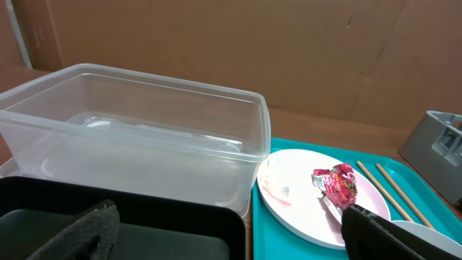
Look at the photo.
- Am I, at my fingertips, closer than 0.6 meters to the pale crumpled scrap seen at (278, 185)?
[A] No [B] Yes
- B
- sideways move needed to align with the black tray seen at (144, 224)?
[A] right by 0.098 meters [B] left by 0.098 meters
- B
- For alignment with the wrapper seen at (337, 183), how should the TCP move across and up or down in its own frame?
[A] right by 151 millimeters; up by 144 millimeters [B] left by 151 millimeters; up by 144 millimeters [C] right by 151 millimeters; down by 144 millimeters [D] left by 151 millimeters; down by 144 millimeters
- C
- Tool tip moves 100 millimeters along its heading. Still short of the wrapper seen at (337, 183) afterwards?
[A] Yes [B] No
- A
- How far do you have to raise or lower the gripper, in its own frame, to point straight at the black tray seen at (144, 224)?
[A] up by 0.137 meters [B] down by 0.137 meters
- B
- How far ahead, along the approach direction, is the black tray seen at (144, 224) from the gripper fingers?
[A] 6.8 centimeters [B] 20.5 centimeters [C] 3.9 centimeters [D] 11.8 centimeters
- D
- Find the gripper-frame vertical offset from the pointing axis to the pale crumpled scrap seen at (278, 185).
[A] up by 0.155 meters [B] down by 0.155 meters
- B
